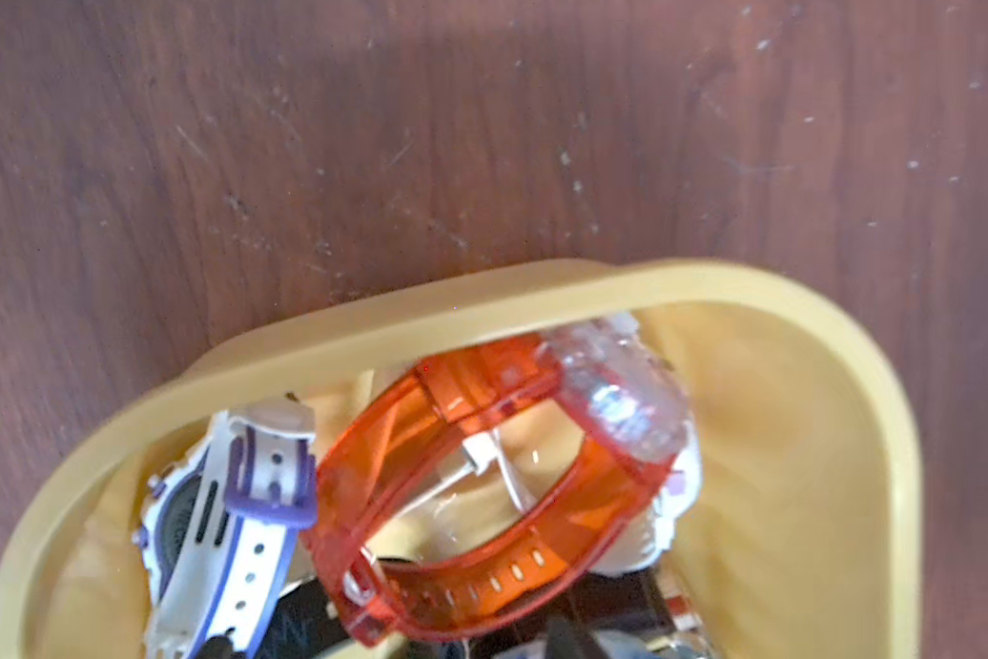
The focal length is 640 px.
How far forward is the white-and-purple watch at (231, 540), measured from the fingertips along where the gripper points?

2.6cm

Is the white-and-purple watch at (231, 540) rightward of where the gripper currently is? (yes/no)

No

